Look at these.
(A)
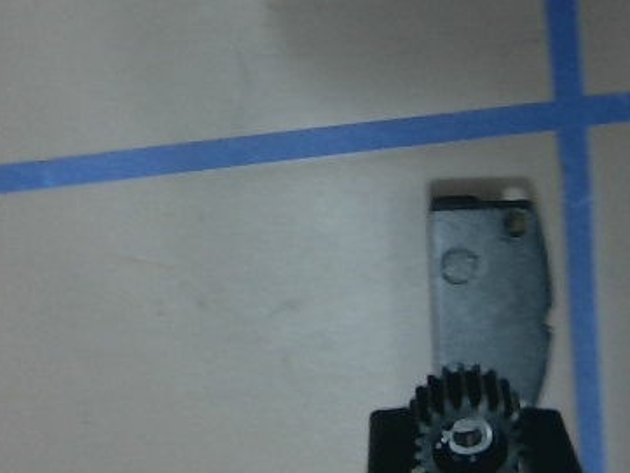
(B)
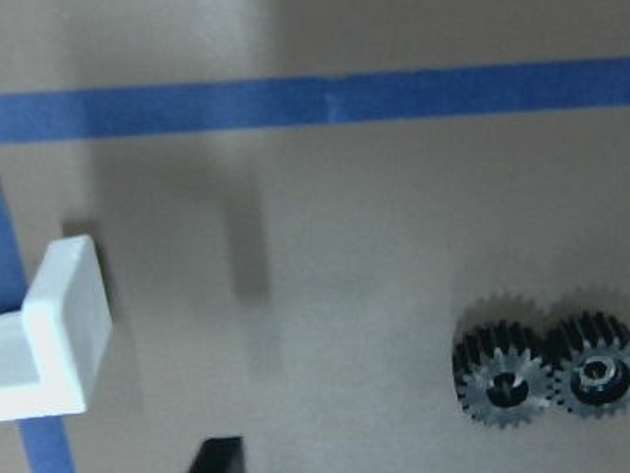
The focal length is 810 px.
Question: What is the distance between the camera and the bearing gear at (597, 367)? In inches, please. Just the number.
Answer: 6.9

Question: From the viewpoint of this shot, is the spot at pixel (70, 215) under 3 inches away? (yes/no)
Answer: No.

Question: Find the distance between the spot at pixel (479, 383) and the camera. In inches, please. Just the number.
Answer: 7.0

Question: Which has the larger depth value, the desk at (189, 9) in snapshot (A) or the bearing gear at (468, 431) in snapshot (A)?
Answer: desk

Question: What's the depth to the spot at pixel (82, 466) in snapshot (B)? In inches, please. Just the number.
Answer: 7.9

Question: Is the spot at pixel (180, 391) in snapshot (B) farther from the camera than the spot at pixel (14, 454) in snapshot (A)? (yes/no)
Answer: No.

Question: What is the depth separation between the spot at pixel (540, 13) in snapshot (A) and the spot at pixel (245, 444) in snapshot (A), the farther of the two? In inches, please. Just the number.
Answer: 3.2

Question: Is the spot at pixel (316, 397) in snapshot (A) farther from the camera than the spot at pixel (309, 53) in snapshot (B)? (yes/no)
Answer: Yes.

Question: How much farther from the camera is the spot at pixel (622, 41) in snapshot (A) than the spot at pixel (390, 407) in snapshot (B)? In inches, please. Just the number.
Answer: 1.9

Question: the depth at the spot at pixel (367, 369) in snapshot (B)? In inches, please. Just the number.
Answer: 7.3

